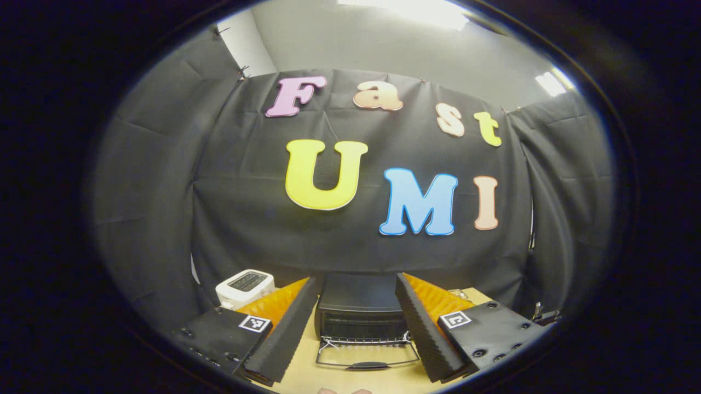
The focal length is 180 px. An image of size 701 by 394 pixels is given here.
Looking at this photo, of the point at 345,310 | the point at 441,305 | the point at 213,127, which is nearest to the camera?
the point at 441,305

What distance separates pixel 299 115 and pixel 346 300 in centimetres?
89.0

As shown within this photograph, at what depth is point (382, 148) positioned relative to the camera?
0.725 meters

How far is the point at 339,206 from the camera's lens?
2.249 ft

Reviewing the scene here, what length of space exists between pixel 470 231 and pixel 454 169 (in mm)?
344

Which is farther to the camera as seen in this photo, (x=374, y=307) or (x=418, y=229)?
(x=418, y=229)

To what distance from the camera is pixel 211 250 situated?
631mm

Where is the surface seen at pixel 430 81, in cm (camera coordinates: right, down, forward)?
(49.1, -83.6, 74.8)

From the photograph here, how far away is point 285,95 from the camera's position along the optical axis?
750mm

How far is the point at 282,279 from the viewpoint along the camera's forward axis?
2.259 feet

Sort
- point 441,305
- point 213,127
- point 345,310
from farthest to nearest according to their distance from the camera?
point 213,127 > point 345,310 > point 441,305

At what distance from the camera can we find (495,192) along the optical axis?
0.701 m

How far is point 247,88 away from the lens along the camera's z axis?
724 mm

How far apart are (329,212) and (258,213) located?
0.315 meters

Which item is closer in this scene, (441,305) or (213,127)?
(441,305)

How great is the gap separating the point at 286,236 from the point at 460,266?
2.730 ft

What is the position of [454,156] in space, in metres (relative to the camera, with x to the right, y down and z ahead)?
(0.506, -0.246, 0.714)

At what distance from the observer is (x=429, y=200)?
70.3 cm

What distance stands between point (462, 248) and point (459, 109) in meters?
0.859

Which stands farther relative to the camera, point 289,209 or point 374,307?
point 289,209

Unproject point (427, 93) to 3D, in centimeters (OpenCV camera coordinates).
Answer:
(43.8, -69.0, 73.8)

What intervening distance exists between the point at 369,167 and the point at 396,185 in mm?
143

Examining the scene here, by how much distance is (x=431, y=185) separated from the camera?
2.310 ft
